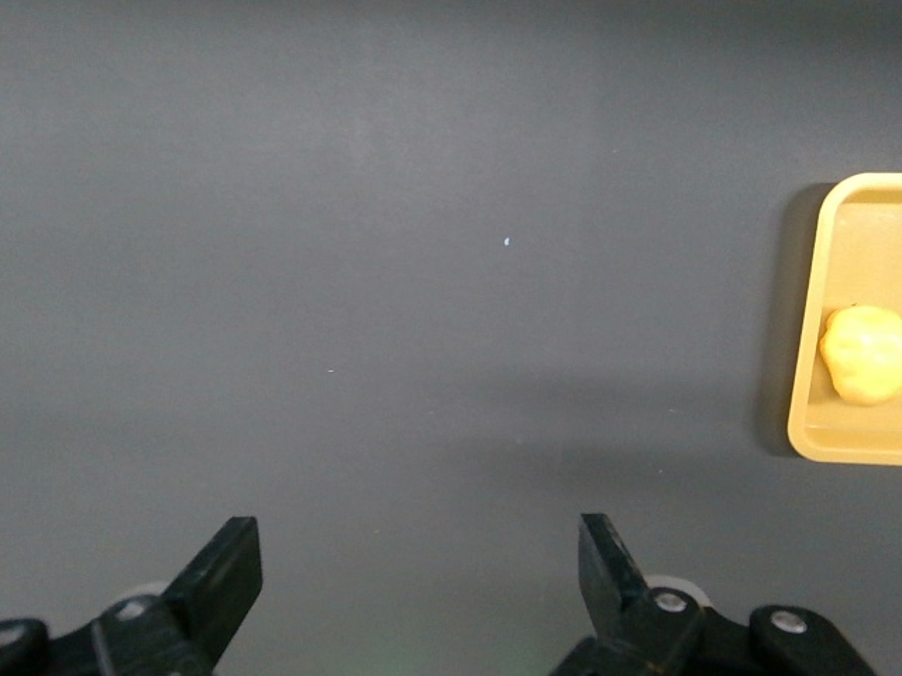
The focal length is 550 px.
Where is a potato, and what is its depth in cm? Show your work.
Pixel: (863, 354)
Opposite edges: (860, 306), (860, 404)
Span in the image = 404 − 306 = 98 px
True span ≈ 9.1 cm
Distance = focal length × true span ÷ span in the image = 550 × 9.1 ÷ 98 = 51.1 cm
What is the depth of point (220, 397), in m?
0.569
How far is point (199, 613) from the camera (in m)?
0.117
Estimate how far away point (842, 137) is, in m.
0.480
